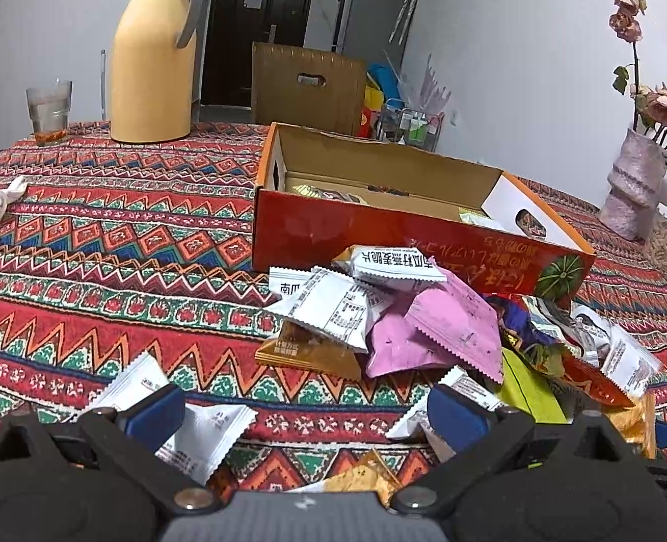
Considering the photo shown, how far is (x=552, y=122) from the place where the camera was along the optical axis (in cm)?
112.7

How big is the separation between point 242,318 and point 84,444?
0.575 feet

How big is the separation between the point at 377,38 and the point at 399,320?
122.02 inches

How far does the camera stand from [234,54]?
4079mm

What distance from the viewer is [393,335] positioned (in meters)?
0.232

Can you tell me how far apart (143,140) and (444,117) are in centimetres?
188.3

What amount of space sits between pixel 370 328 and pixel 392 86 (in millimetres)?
2694

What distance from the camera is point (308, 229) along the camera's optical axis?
27.5cm

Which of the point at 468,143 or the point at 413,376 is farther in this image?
the point at 468,143

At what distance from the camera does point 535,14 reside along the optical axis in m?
1.134

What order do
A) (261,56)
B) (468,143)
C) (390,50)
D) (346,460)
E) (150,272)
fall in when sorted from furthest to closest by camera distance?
(390,50)
(468,143)
(261,56)
(150,272)
(346,460)

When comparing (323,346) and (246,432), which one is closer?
(246,432)

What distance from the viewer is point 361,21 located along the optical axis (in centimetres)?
255.9

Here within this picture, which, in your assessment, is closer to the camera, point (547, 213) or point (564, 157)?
point (547, 213)

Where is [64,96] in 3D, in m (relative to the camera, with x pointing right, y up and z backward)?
(-0.440, 0.303, -0.471)

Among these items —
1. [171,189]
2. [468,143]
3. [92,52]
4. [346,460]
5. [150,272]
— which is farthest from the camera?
[92,52]

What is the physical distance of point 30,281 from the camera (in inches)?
8.89

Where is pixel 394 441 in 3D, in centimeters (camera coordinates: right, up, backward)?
(3.5, -9.2, -19.1)

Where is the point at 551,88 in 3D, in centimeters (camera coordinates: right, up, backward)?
(80.6, 67.3, -111.4)

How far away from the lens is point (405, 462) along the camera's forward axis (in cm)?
18.0

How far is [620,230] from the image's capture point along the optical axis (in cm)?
68.3

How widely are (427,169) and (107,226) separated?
392mm

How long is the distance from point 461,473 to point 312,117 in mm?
1235
